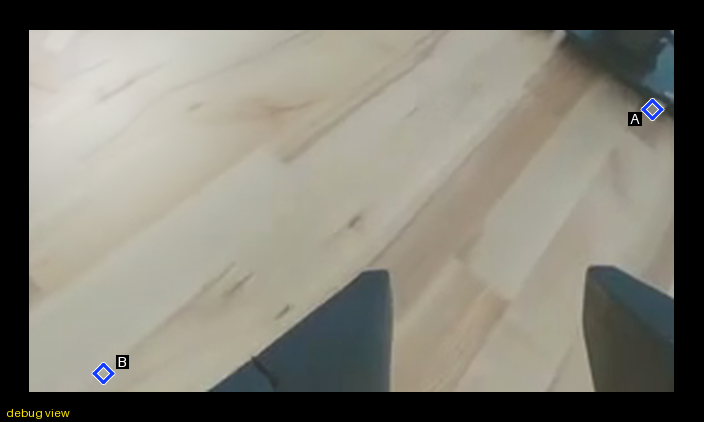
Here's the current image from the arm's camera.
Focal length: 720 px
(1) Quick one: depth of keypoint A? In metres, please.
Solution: 0.603 m.
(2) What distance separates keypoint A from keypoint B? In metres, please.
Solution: 0.486 m.
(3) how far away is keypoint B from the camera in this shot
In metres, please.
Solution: 0.334 m.
